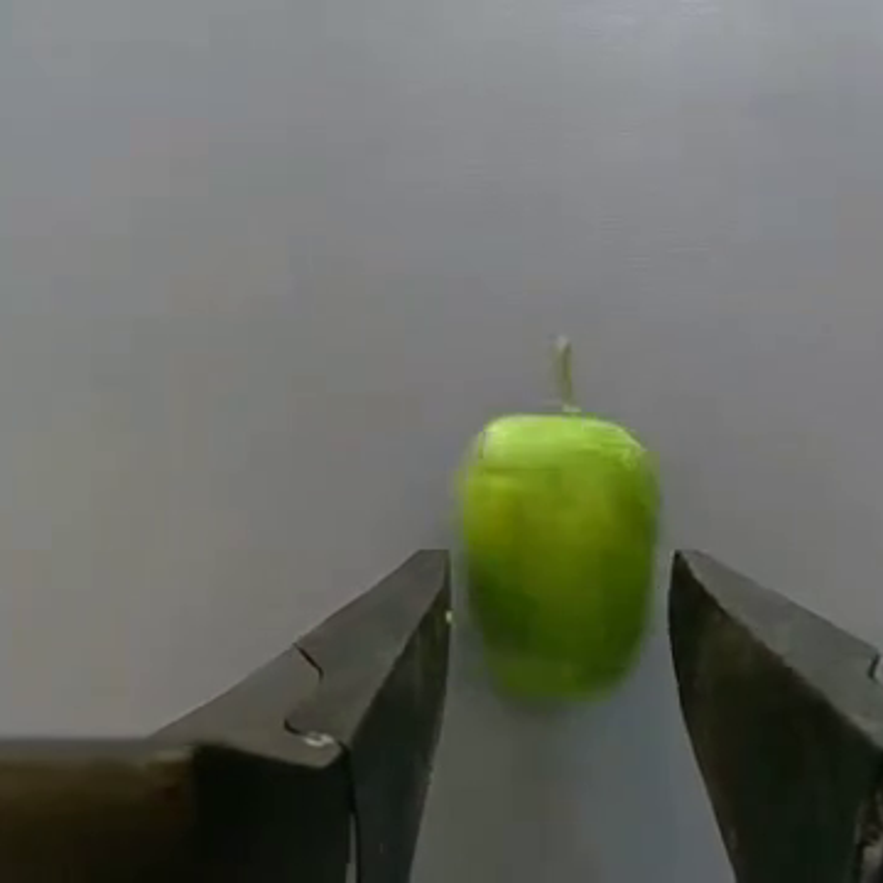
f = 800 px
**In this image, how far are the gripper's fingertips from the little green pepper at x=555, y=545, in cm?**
~0.6 cm

